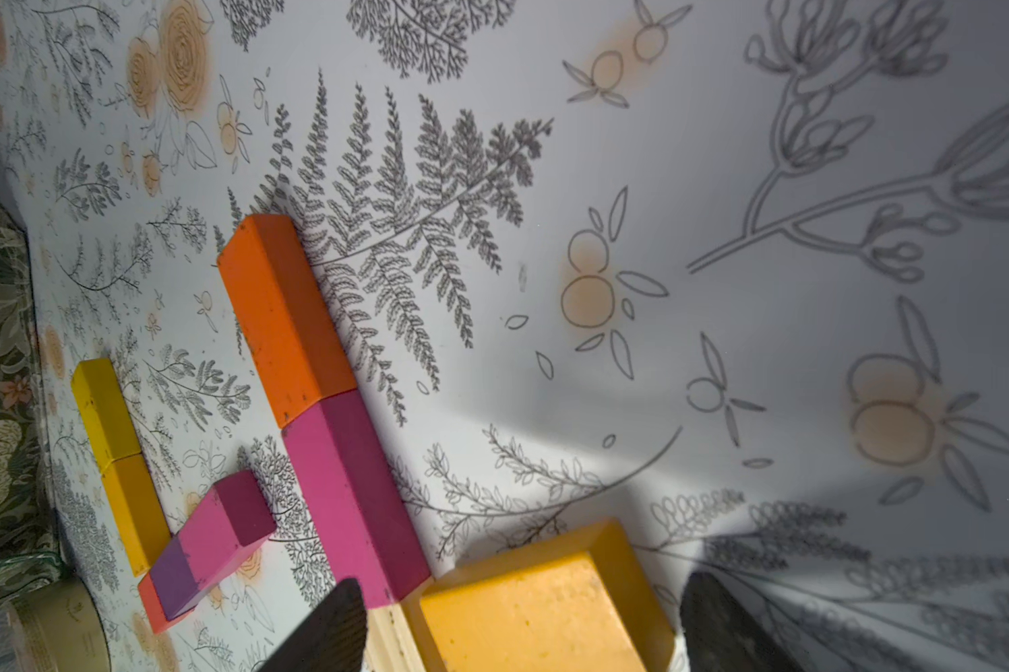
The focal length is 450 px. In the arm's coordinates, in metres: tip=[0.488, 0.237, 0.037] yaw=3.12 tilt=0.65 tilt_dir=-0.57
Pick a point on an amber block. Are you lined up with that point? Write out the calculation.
Amber block: pixel (540, 622)
Where the gripper would land if lowered straight down: (538, 585)
Gap right in the picture ≈ 0.000 m
Gap up in the picture ≈ -0.009 m
Picture right, in the arm's axes = (cos(yaw), sin(yaw)) = (cos(3.12), sin(3.12)) = (-1.000, 0.022)
Picture up, in the arm's axes = (-sin(yaw), cos(yaw)) = (-0.022, -1.000)
Move = gap right × picture right + gap up × picture up = 0.000 × (-1.000, 0.022) + (-0.009) × (-0.022, -1.000) = (0.000, 0.009) m
Target = tip + move = (0.488, 0.237) + (0.000, 0.009) = (0.488, 0.246) m
Length of the move = √(0.000² + 0.009²) = 0.009 m
Lined up (within 0.02 m)? 0.009 < 0.02, so yes
